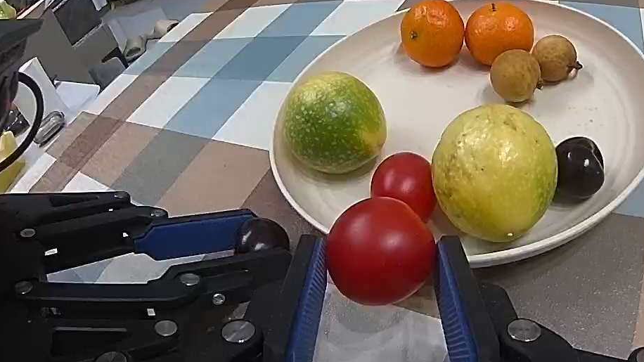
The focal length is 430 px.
If a robot sorting these two by position mixed up its rule and ordered them right-to-left instead of left-to-right, which comes first, the red tomato @ (381, 249) or the yellow fruit @ (493, 171)?
Answer:
the yellow fruit
Splitting the image with a vertical line between the green-yellow fruit @ (334, 122) and the yellow fruit @ (493, 171), is the yellow fruit @ (493, 171) in the right or left part?
Answer:
right
